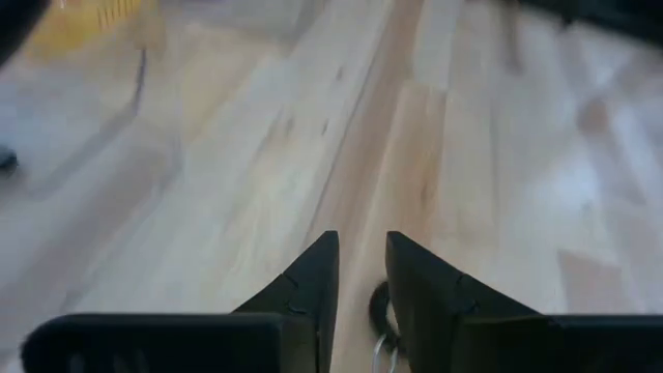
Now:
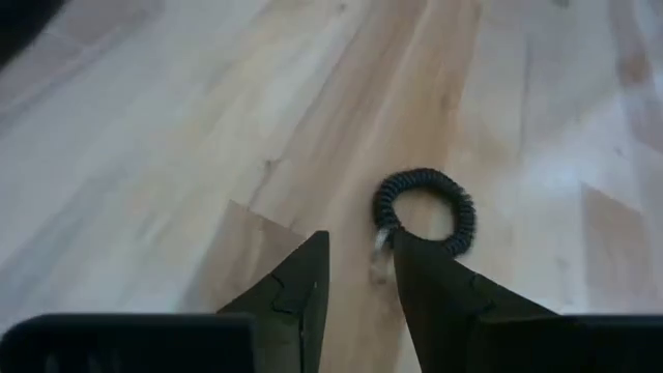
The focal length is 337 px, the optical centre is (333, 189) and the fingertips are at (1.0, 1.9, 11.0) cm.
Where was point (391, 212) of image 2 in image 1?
[385, 321]
